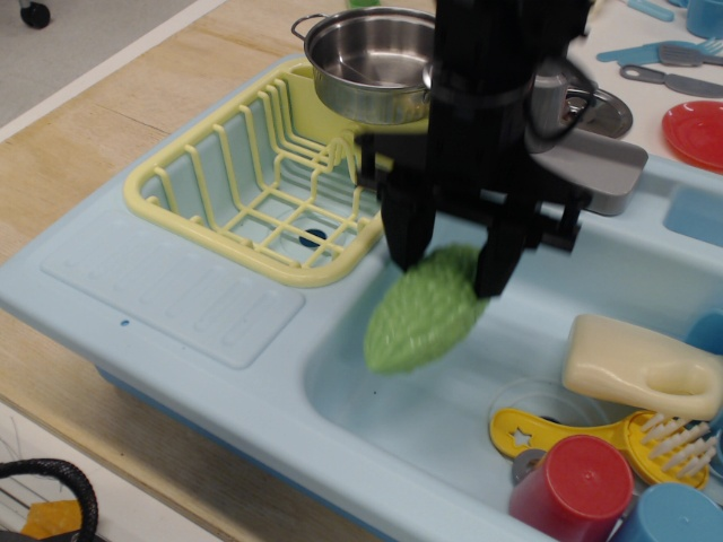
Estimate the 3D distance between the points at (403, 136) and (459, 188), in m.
0.039
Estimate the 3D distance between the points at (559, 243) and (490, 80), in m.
0.080
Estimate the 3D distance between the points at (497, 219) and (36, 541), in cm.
22.3
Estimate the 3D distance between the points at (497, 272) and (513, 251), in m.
0.017
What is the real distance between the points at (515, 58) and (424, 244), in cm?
11.9
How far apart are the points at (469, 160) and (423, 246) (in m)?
0.076
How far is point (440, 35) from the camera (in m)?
0.244
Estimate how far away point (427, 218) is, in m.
0.329
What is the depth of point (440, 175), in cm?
28.1
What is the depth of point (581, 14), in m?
0.239
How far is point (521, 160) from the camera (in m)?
0.287
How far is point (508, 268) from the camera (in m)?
0.294
